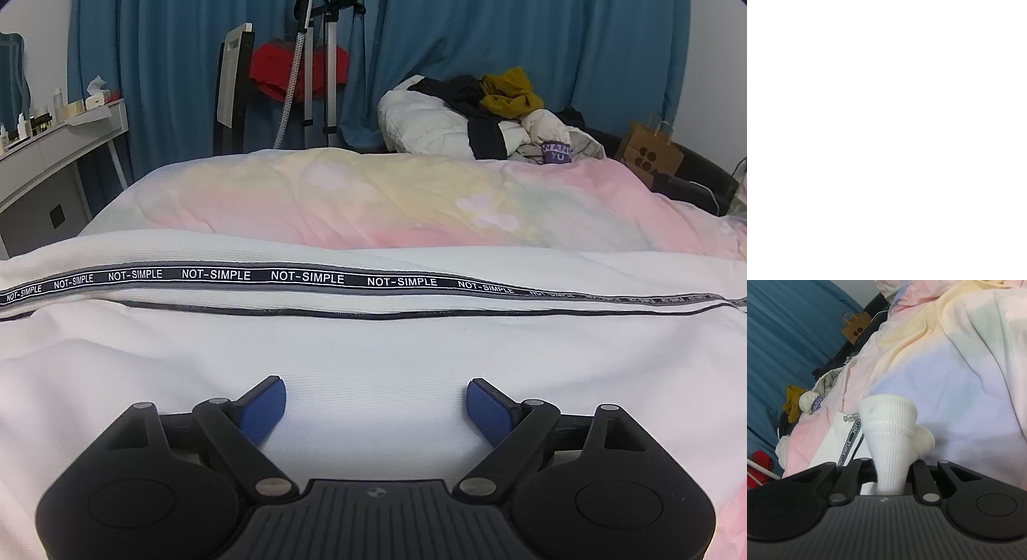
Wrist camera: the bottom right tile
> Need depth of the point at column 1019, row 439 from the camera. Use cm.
10.1 centimetres
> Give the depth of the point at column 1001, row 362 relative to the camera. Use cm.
13.9 centimetres
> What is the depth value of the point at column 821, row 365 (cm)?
138.9 centimetres
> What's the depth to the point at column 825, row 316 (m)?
1.295 metres
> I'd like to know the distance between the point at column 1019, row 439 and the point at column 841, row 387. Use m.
0.399 metres
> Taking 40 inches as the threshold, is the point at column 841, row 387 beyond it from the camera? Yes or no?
no
